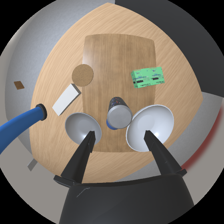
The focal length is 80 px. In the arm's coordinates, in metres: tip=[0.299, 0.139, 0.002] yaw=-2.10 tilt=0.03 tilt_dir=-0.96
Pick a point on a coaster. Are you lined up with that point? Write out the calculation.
Coaster: pixel (82, 75)
Going straight down, the gripper lands at: (118, 120)
Error right in the image ~ -0.118 m
Error up in the image ~ 0.113 m
Image right, in the arm's axes = (cos(yaw), sin(yaw)) = (cos(-2.10), sin(-2.10)) = (-0.505, -0.863)
Image up, in the arm's axes = (-sin(yaw), cos(yaw)) = (0.863, -0.505)
Move = error right * image right + error up * image up = -0.118 * (-0.505, -0.863) + 0.113 * (0.863, -0.505) = (0.157, 0.045) m
Target = tip + move = (0.299, 0.139) + (0.157, 0.045) = (0.456, 0.184) m
Distance to move = sqrt(0.157**2 + 0.045**2) = 0.163 m
Lined up (within 0.02 m)? 0.163 >= 0.02, so no
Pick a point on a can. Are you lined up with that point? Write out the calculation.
Can: pixel (119, 113)
Going straight down, the gripper lands at: (118, 120)
Error right in the image ~ 0.002 m
Error up in the image ~ 0.015 m
Image right, in the arm's axes = (cos(yaw), sin(yaw)) = (cos(-2.10), sin(-2.10)) = (-0.505, -0.863)
Image up, in the arm's axes = (-sin(yaw), cos(yaw)) = (0.863, -0.505)
Move = error right * image right + error up * image up = 0.002 * (-0.505, -0.863) + 0.015 * (0.863, -0.505) = (0.012, -0.009) m
Target = tip + move = (0.299, 0.139) + (0.012, -0.009) = (0.311, 0.130) m
Distance to move = sqrt(0.012**2 + (-0.009)**2) = 0.015 m
Lined up (within 0.02 m)? 0.015 < 0.02, so yes
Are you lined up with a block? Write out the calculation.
Block: pixel (66, 98)
Going straight down, the gripper lands at: (118, 120)
Error right in the image ~ -0.180 m
Error up in the image ~ 0.033 m
Image right, in the arm's axes = (cos(yaw), sin(yaw)) = (cos(-2.10), sin(-2.10)) = (-0.505, -0.863)
Image up, in the arm's axes = (-sin(yaw), cos(yaw)) = (0.863, -0.505)
Move = error right * image right + error up * image up = -0.180 * (-0.505, -0.863) + 0.033 * (0.863, -0.505) = (0.119, 0.139) m
Target = tip + move = (0.299, 0.139) + (0.119, 0.139) = (0.418, 0.278) m
Distance to move = sqrt(0.119**2 + 0.139**2) = 0.183 m
Lined up (within 0.02 m)? 0.183 >= 0.02, so no
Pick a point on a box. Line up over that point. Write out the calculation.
Box: pixel (147, 76)
Going straight down, the gripper lands at: (118, 120)
Error right in the image ~ 0.096 m
Error up in the image ~ 0.103 m
Image right, in the arm's axes = (cos(yaw), sin(yaw)) = (cos(-2.10), sin(-2.10)) = (-0.505, -0.863)
Image up, in the arm's axes = (-sin(yaw), cos(yaw)) = (0.863, -0.505)
Move = error right * image right + error up * image up = 0.096 * (-0.505, -0.863) + 0.103 * (0.863, -0.505) = (0.040, -0.135) m
Target = tip + move = (0.299, 0.139) + (0.040, -0.135) = (0.339, 0.004) m
Distance to move = sqrt(0.040**2 + (-0.135)**2) = 0.141 m
Lined up already (within 0.02 m)? 0.141 >= 0.02, so no
